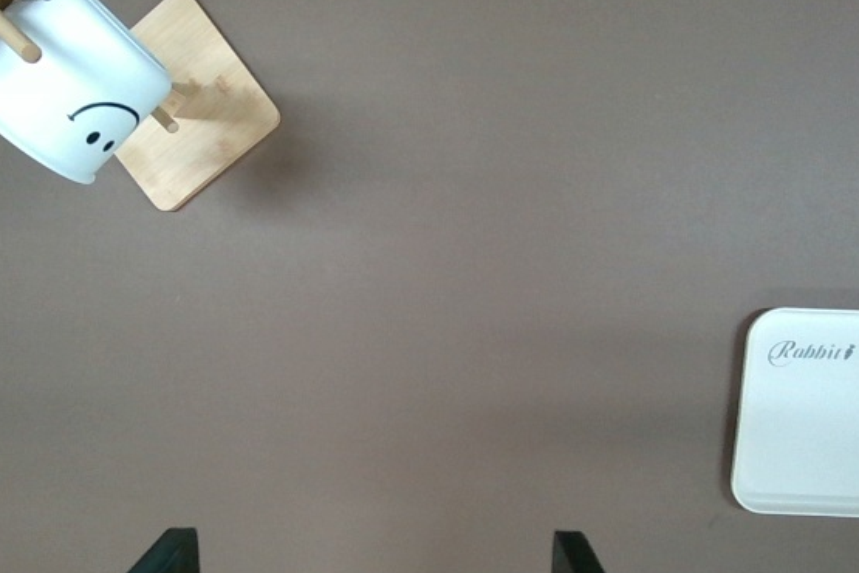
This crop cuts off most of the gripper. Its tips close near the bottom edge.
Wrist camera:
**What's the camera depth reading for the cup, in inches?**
13.2 inches.

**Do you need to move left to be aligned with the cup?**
Yes.

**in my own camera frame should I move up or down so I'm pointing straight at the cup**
Up.

